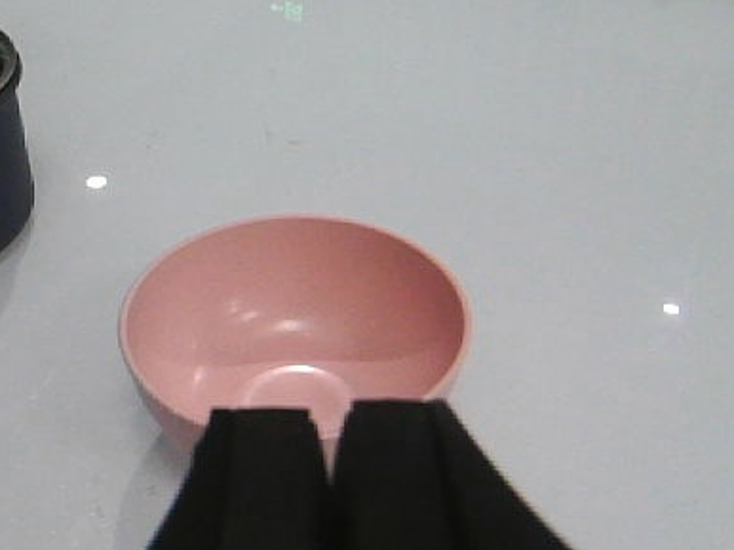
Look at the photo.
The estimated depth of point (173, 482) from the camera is 367 mm.
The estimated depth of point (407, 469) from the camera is 105 mm.
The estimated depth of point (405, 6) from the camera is 797 mm.
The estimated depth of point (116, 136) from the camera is 590 mm.
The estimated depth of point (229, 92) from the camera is 649 mm.
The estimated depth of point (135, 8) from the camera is 775 mm.
